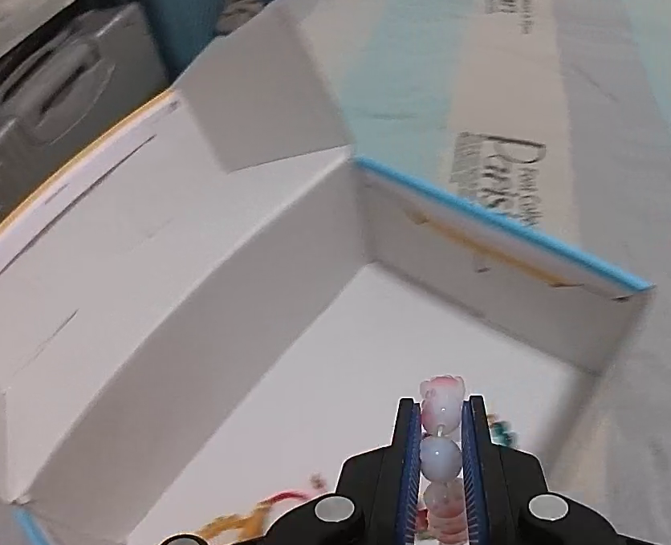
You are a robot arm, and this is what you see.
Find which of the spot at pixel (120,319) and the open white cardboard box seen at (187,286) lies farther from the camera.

the spot at pixel (120,319)

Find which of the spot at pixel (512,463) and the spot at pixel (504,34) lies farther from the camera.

the spot at pixel (504,34)

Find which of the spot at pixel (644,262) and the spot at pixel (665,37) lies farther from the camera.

the spot at pixel (665,37)

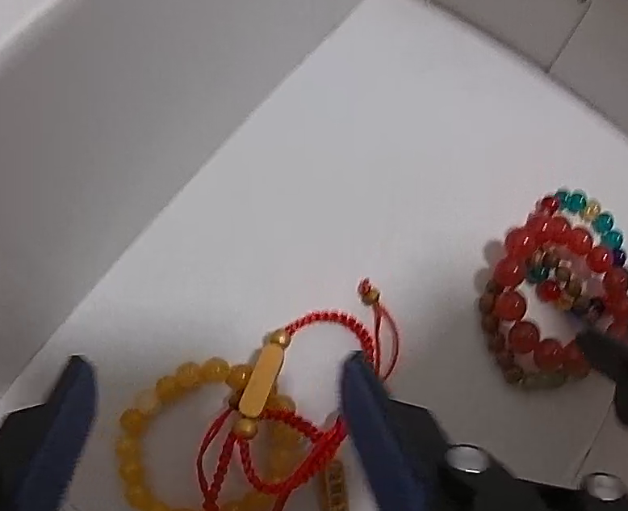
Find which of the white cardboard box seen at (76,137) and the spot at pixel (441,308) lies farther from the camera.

the spot at pixel (441,308)

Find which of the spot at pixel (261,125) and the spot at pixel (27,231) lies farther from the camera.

the spot at pixel (261,125)

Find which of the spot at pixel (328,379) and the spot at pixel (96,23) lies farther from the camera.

the spot at pixel (328,379)

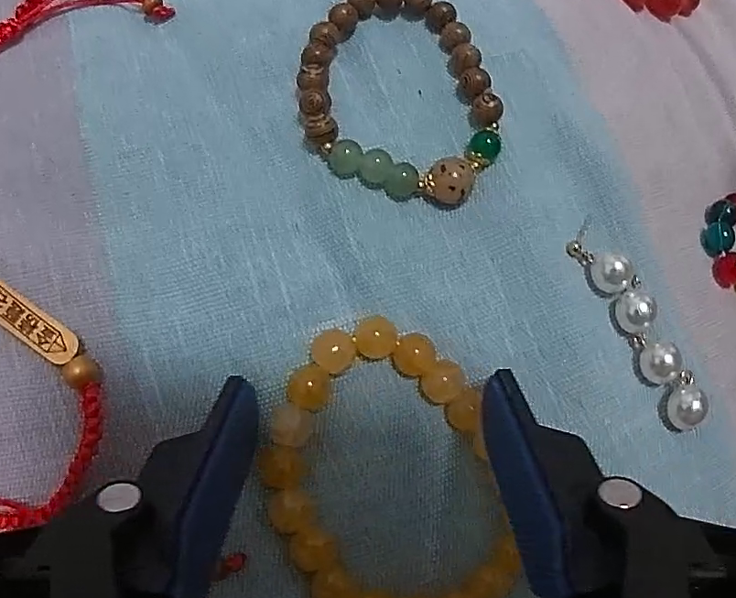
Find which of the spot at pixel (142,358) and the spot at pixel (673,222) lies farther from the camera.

the spot at pixel (673,222)

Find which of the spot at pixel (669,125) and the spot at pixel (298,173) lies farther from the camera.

the spot at pixel (669,125)

